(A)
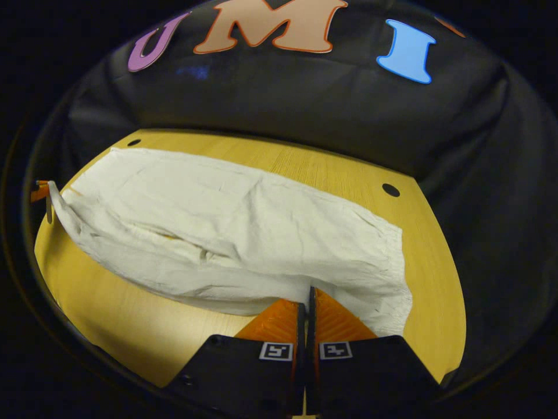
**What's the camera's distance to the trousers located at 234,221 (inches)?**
11 inches

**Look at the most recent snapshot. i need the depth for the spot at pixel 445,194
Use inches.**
19 inches

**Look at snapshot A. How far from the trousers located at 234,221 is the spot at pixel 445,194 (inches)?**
28 inches

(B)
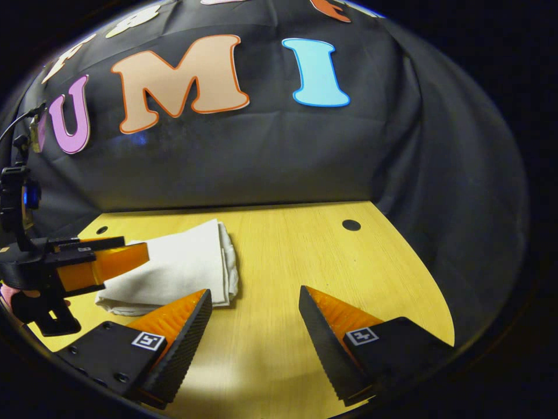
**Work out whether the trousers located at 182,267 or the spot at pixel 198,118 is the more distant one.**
the spot at pixel 198,118

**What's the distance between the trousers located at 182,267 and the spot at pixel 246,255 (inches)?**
6 inches

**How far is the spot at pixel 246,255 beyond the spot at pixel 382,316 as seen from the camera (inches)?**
6 inches

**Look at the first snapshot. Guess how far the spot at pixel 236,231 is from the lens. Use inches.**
10 inches

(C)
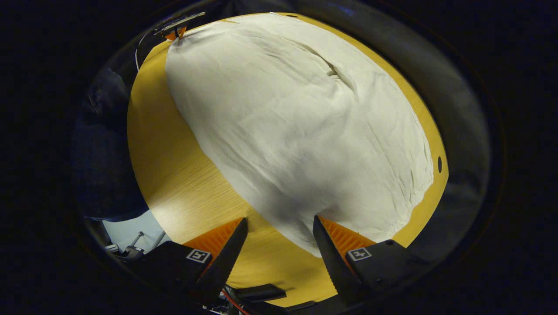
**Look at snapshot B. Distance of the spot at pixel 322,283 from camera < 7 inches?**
no

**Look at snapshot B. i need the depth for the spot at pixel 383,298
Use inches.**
11 inches

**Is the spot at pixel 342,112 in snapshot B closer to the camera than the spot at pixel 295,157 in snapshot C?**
no

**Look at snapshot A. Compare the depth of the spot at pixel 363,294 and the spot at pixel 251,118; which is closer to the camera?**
the spot at pixel 363,294

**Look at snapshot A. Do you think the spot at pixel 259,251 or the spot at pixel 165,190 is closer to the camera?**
the spot at pixel 259,251

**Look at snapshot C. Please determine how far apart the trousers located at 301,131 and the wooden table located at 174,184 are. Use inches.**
7 inches

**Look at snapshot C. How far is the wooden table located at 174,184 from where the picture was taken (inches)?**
5 inches

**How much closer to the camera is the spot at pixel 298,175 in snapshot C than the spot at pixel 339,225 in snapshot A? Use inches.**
5 inches

